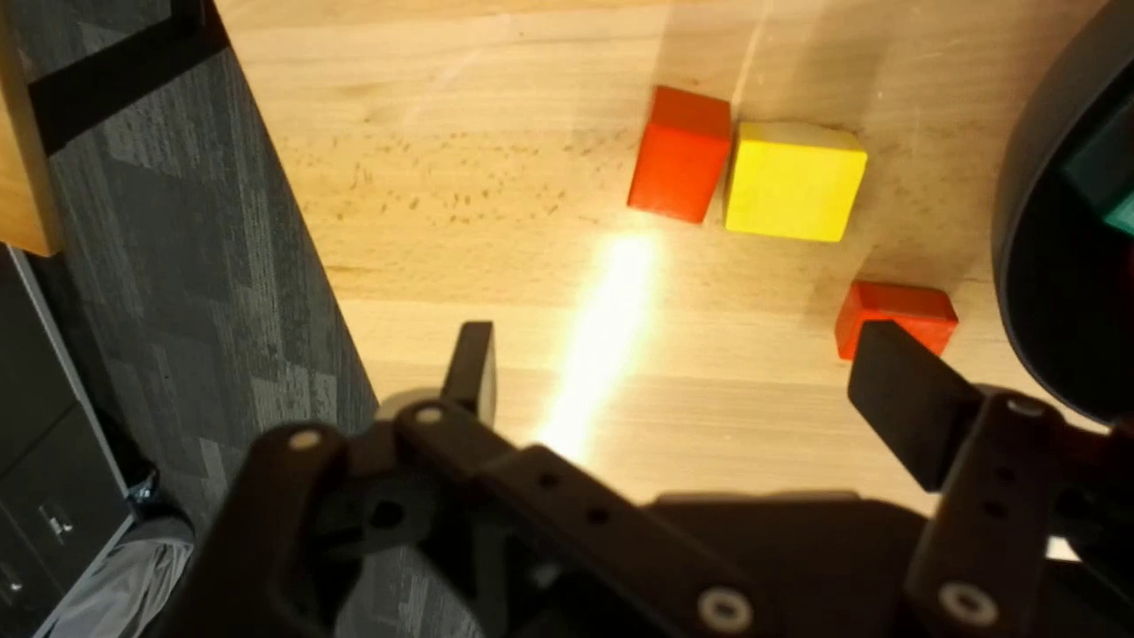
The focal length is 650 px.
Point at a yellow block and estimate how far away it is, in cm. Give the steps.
Location: (801, 160)
Endpoints: (732, 173), (858, 187)
Size in the image = √((858 - 732)² + (187 - 173)²) = 127 px
Actual size ≈ 4.0 cm
Depth = focal length · actual size / size in the image = 650 · 4.0 / 127 = 20.5 cm
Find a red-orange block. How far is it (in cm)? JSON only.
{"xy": [687, 138], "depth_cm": 20.6}
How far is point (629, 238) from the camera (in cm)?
27.4
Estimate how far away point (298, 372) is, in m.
1.760
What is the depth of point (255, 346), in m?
1.722
